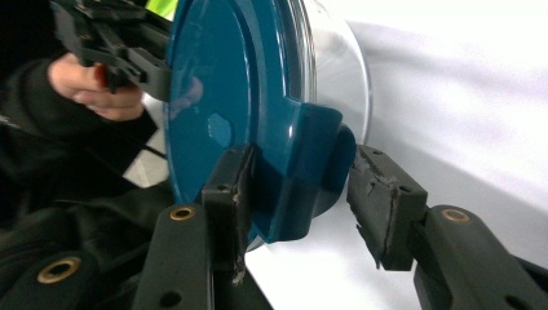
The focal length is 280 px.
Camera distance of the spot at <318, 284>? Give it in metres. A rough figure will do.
Approximately 0.16 metres.

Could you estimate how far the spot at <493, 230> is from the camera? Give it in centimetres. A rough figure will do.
It's about 12 centimetres away.

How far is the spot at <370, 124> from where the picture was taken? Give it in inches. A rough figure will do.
Approximately 7 inches.

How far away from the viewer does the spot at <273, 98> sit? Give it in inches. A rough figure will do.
I'd estimate 4 inches.

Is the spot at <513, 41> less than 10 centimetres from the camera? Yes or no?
no

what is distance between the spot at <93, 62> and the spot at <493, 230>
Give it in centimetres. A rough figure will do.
Around 26 centimetres, point to point.

